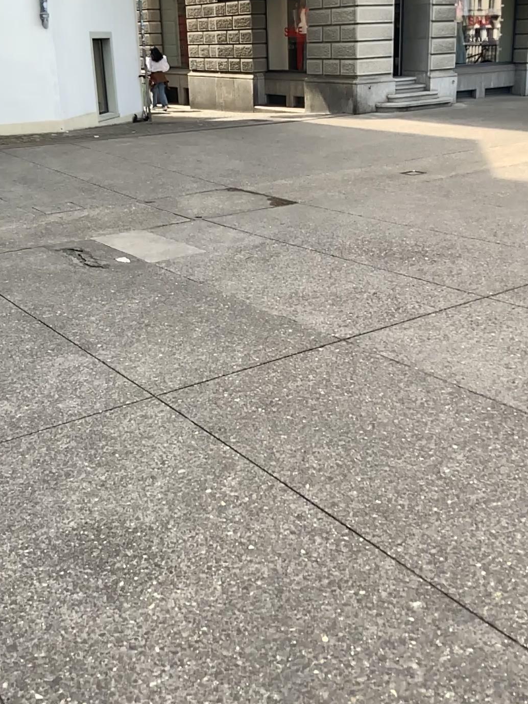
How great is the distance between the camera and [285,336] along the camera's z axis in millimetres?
4229

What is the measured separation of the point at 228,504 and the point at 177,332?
67.2 inches

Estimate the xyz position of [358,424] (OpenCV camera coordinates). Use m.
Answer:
(0.38, 0.29, 3.29)

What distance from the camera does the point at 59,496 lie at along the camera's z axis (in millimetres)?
2843

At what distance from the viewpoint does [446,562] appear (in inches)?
95.8

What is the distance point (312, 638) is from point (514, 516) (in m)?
0.85

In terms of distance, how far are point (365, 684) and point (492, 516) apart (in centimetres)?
84

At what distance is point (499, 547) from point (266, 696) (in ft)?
2.93

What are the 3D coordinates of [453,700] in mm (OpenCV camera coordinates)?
(440, 804, 1954)

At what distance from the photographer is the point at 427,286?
4892mm

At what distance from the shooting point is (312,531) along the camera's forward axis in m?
2.61

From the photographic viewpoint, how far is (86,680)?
6.73ft

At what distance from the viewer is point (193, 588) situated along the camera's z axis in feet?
7.75

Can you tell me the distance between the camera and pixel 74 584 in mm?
2394

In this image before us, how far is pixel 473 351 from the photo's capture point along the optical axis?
12.9 ft

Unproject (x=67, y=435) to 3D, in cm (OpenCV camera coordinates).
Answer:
(-78, 33, 327)
